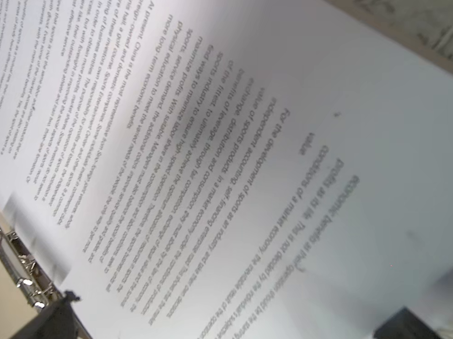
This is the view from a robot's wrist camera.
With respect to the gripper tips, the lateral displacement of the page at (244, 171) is 0.009 m to the right.
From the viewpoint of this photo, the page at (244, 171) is 0.132 m away.
